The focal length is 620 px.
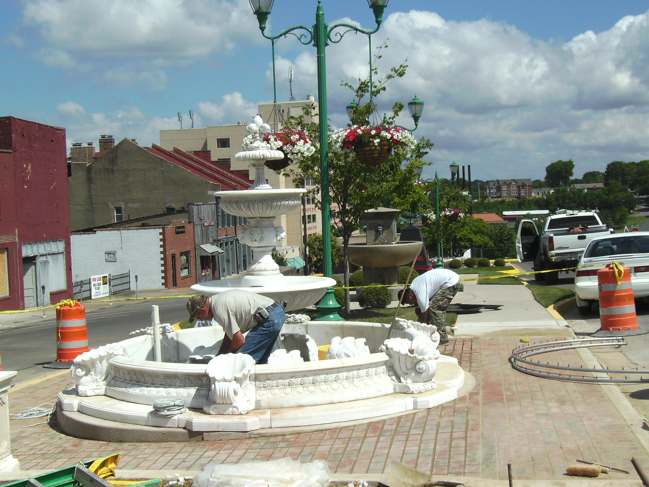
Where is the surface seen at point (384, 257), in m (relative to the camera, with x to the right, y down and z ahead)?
(1.55, 0.35, 16.12)

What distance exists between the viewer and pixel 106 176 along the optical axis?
4166 cm

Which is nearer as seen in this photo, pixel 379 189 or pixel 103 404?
pixel 103 404

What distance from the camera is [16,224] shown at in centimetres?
2594

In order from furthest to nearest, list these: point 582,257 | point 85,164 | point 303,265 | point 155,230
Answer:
1. point 303,265
2. point 85,164
3. point 155,230
4. point 582,257

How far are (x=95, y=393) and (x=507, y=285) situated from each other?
14.5 meters

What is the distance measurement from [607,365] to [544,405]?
8.35ft

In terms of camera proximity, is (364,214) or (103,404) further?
(364,214)

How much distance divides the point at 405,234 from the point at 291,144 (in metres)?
15.3

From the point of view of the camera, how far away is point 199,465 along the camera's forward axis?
4.97 metres

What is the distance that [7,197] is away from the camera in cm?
2553

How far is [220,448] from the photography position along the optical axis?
5344 mm

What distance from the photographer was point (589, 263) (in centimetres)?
1306

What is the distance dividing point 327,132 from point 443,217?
59.0 ft

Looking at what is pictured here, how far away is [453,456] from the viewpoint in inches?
192

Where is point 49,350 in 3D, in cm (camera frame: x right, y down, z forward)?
(-606, 235, 1372)

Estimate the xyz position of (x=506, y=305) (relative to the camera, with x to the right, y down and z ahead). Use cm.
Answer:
(421, 143, 1438)

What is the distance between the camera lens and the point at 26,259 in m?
26.7

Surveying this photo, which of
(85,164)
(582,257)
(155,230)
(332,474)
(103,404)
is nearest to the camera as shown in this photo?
(332,474)

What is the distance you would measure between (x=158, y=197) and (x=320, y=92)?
3271 cm

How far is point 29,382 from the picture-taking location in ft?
31.0

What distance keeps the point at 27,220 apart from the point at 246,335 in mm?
22967

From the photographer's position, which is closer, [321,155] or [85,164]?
[321,155]
